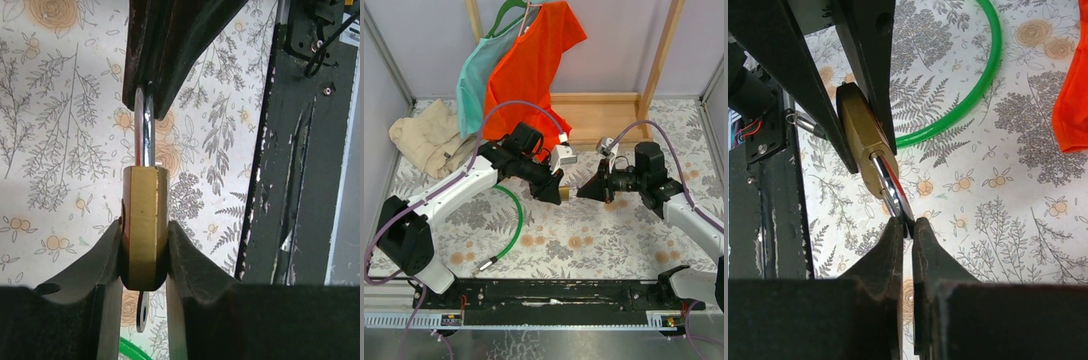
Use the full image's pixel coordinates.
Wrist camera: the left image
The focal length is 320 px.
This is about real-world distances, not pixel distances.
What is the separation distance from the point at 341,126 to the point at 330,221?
0.118m

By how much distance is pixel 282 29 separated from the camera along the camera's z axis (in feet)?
1.250

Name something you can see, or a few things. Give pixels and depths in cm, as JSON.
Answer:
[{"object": "steel shackle", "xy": [144, 135], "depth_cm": 11.5}, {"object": "padlock", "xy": [144, 214], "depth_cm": 10.3}]

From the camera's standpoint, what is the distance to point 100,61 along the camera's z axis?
298 millimetres

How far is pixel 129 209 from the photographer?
0.104 metres

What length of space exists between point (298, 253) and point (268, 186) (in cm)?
9.0

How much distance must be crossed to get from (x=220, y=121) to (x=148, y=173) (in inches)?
10.20

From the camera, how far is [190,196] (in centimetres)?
33.7

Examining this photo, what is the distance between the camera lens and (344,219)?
42.0 cm

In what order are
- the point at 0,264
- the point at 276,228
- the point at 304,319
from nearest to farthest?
the point at 304,319 → the point at 0,264 → the point at 276,228

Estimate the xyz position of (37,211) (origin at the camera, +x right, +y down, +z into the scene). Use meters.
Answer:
(-0.128, 0.028, 0.277)

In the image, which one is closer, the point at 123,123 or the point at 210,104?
the point at 123,123

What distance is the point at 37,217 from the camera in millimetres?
277

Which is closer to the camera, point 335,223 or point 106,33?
point 106,33

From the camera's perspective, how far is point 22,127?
0.271 m

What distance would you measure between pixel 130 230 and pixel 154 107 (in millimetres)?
49

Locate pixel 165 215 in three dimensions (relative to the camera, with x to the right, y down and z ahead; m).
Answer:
(-0.005, 0.012, 0.110)

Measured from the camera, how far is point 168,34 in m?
0.102
